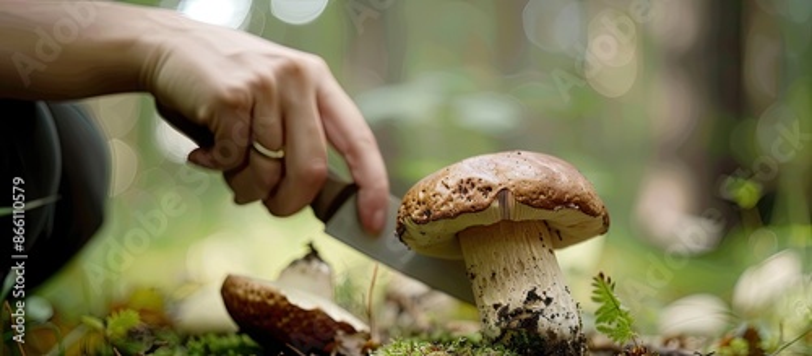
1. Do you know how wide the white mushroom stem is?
Approximately 47 millimetres.
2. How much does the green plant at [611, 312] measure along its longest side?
Approximately 36 millimetres.
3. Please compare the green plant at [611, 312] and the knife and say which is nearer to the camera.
The green plant.
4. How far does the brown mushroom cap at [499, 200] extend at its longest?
Approximately 95 millimetres.
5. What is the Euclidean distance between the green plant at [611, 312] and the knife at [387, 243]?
Approximately 156 millimetres.
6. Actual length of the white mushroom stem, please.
Approximately 80 millimetres.
